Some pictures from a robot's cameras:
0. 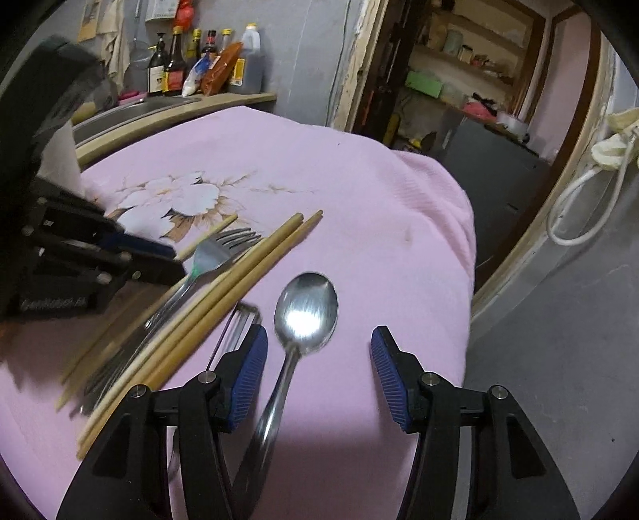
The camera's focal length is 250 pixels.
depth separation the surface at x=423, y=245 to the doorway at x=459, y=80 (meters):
0.950
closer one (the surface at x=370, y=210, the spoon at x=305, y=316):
spoon at x=305, y=316
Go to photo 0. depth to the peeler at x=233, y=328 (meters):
0.127
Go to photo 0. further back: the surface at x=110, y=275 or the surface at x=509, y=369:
surface at x=509, y=369
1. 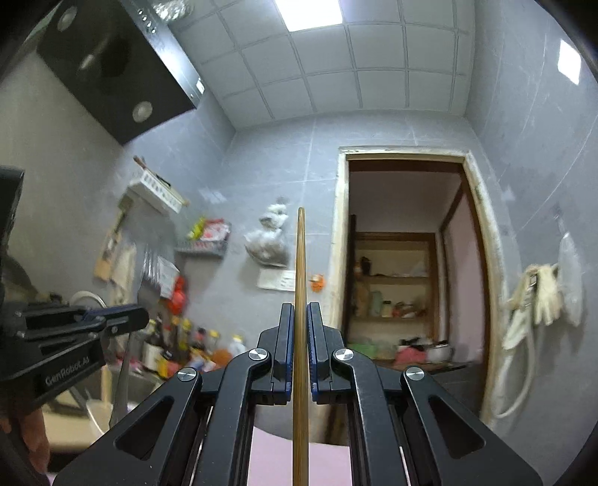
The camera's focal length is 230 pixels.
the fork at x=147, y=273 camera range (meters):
0.184
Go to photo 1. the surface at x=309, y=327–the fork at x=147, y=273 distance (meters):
0.169
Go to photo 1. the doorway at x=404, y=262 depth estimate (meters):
2.105
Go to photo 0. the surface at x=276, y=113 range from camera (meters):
0.686
